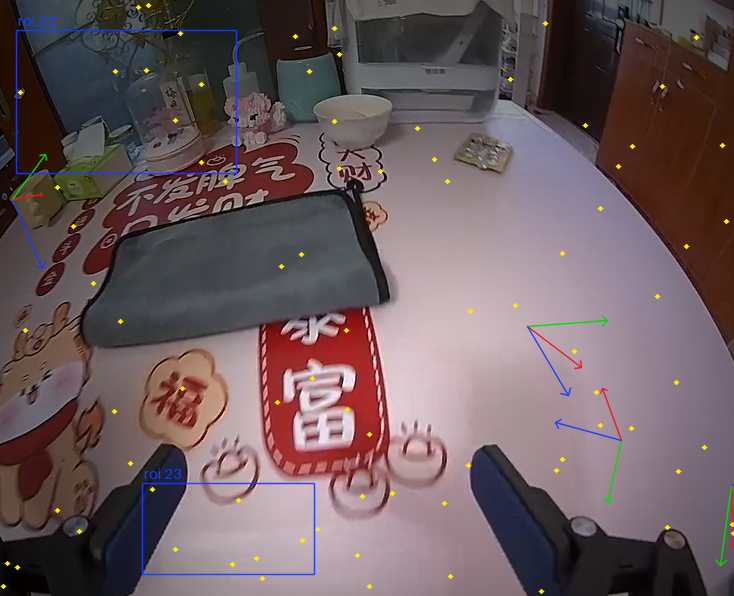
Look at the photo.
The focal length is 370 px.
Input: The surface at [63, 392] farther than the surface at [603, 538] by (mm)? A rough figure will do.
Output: approximately 209 mm
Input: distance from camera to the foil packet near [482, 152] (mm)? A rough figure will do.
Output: approximately 509 mm
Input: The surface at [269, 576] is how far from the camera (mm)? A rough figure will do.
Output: approximately 181 mm
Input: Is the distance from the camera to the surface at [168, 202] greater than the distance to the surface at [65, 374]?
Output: yes
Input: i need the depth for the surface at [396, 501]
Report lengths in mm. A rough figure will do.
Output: approximately 217 mm
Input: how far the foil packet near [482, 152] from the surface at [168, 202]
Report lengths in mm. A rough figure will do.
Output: approximately 464 mm
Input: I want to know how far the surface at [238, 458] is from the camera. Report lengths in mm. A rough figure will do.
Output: approximately 235 mm
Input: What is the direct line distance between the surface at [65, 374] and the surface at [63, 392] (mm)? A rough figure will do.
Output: approximately 22 mm
